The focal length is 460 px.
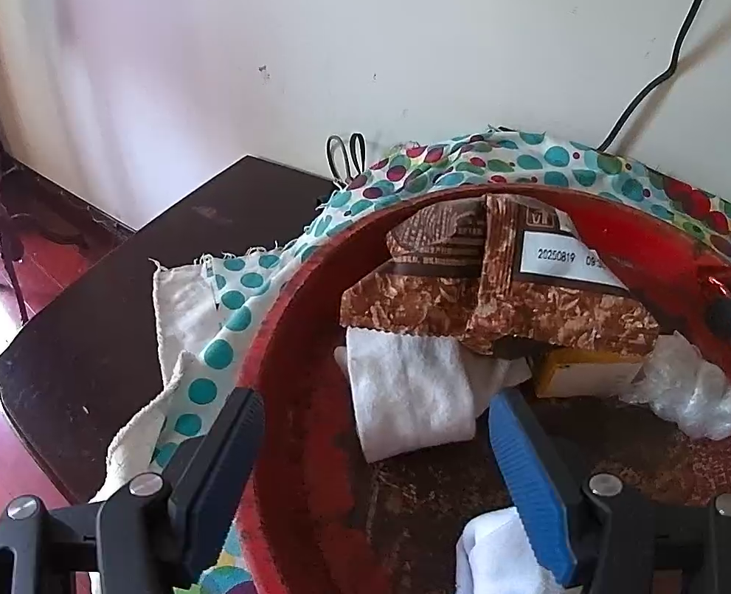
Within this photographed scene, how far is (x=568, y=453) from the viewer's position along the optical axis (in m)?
0.082

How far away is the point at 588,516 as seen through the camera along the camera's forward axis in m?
0.067

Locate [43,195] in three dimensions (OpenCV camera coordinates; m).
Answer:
(-1.147, -0.339, 1.279)

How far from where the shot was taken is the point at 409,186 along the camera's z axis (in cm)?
38.9

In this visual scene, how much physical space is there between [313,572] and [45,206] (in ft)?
5.179

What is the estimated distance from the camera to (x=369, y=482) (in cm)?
18.3

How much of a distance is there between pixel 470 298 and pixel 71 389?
39.6cm

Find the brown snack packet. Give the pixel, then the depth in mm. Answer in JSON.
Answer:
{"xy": [520, 291], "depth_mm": 149}

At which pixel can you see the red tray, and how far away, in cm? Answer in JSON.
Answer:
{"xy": [280, 354], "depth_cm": 19.6}

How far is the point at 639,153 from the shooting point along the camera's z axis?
1.231 feet

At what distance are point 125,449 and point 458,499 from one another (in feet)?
0.771

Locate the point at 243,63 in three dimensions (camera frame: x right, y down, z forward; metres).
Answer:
(-0.175, -0.327, 0.561)

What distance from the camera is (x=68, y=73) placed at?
0.821 metres

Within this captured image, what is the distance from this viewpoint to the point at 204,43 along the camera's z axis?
0.571 meters

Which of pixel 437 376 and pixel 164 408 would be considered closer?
pixel 437 376

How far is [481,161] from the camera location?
363 mm

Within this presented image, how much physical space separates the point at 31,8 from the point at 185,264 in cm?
99.9

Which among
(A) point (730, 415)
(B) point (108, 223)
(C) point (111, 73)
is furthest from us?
(B) point (108, 223)

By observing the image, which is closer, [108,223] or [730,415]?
[730,415]
